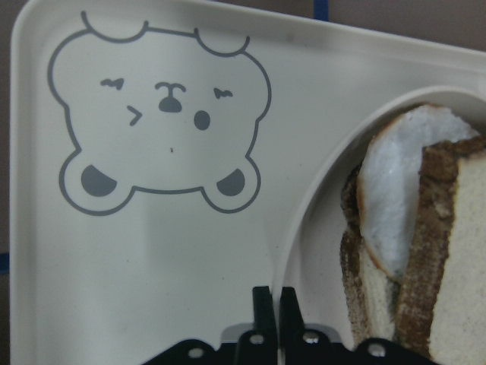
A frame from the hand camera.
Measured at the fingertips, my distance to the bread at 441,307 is 3 inches.
